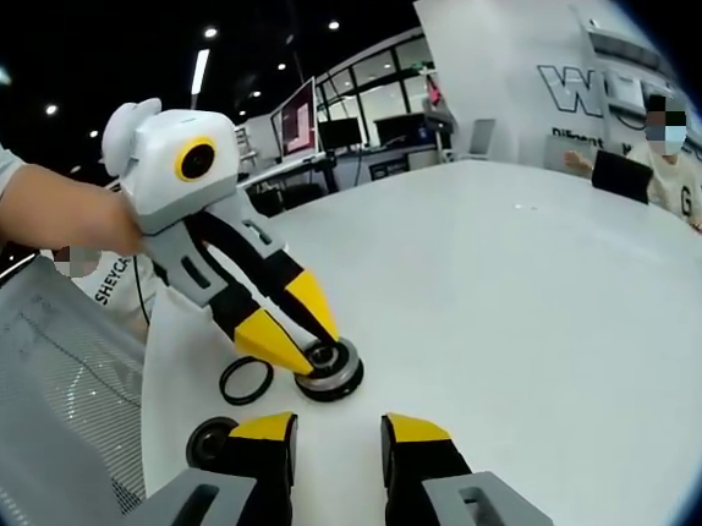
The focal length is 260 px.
- Give me the depth of pixel x=385, y=274. Reply in plain English.
- About 9.9 inches.
- Give me the depth of pixel x=147, y=420. Reply in plain English.
- About 5.2 inches.
- Give me the depth of pixel x=186, y=248. Reply in plain English.
- About 4.9 inches.
